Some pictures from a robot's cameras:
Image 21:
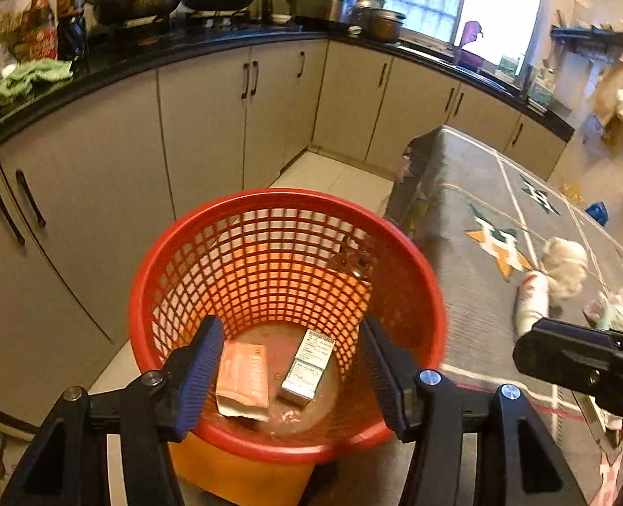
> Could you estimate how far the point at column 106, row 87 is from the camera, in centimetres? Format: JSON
{"value_cm": 37.7}
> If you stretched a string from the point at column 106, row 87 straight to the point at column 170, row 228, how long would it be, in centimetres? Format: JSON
{"value_cm": 44.9}
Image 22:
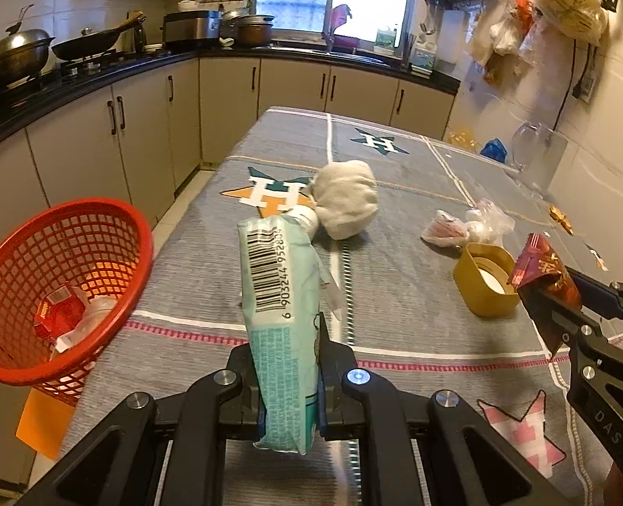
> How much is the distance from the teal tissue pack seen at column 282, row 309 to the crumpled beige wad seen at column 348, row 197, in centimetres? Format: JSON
{"value_cm": 16.4}
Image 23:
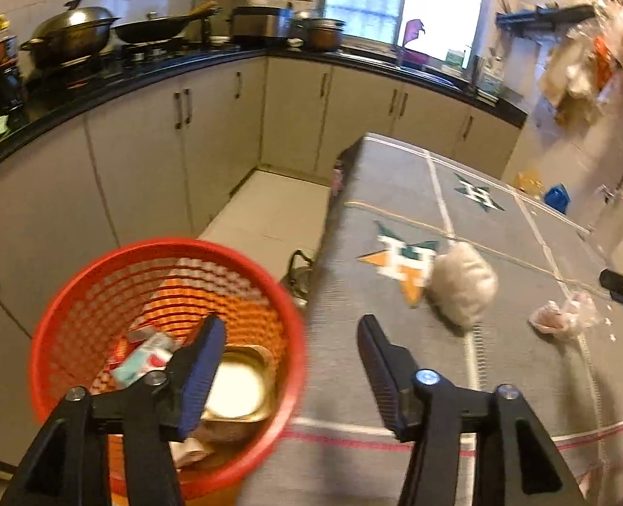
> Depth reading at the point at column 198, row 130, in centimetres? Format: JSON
{"value_cm": 95.6}
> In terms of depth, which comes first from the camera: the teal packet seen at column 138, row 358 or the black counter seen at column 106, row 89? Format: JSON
{"value": "teal packet"}
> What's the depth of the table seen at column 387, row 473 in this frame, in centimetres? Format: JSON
{"value_cm": 13.0}
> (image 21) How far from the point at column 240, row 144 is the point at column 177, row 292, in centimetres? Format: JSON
{"value_cm": 89.2}
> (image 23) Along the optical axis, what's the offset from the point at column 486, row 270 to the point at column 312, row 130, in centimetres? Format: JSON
{"value_cm": 130.5}
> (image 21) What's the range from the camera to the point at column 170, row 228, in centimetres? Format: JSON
{"value_cm": 19.6}
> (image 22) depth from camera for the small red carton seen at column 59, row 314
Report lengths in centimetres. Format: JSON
{"value_cm": 23.3}
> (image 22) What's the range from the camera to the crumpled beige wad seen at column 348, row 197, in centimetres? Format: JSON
{"value_cm": 22.5}
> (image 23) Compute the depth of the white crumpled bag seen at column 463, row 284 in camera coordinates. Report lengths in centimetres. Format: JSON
{"value_cm": 20.5}
